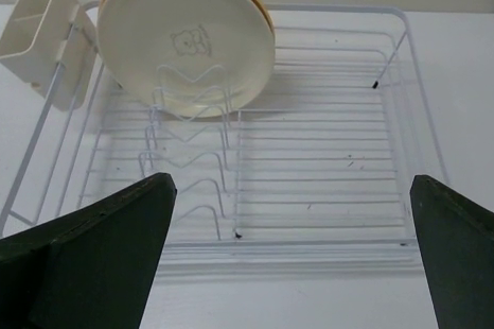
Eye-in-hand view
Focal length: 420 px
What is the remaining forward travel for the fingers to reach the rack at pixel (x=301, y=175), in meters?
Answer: 0.208 m
